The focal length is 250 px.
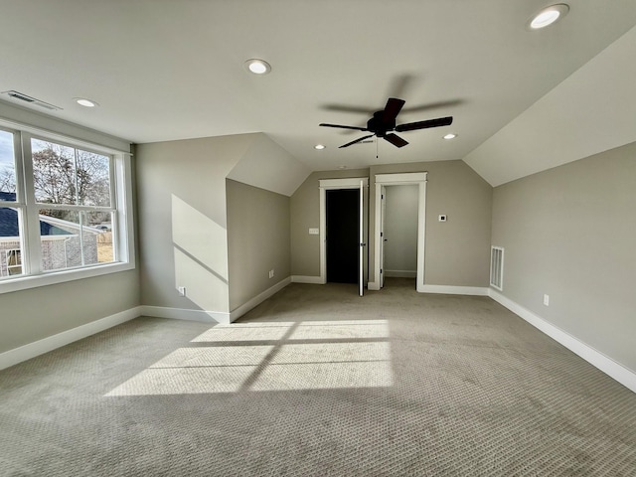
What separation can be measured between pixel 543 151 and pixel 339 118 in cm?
236

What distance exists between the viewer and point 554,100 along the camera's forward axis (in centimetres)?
217

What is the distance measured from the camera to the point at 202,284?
3.43 metres

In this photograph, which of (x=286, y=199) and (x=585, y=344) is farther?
(x=286, y=199)

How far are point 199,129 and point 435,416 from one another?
3.60m

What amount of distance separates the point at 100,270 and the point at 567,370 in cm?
511

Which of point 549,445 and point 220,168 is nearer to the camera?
point 549,445

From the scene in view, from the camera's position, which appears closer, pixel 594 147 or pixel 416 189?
pixel 594 147

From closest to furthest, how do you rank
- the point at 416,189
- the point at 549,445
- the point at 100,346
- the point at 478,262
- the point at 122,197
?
the point at 549,445 < the point at 100,346 < the point at 122,197 < the point at 478,262 < the point at 416,189

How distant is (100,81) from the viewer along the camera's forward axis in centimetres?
195

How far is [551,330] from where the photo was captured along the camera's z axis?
2.93 meters

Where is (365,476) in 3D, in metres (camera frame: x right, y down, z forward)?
(0.25, 1.26, 1.33)

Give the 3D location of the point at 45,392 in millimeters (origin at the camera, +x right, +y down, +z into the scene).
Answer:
(-2195, 1235, 2020)

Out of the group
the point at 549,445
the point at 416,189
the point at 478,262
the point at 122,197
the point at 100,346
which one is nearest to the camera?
the point at 549,445

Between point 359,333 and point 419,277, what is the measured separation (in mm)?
2305

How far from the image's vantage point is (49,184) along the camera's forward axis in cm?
274

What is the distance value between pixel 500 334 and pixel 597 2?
3.00 meters

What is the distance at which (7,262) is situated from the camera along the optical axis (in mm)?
2400

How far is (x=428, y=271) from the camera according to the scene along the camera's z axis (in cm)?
476

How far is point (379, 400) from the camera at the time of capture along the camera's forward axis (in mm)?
1897

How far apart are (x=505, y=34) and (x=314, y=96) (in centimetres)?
135

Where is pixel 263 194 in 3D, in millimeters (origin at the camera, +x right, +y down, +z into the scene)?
(-929, -758, 4305)

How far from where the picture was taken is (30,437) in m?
1.59
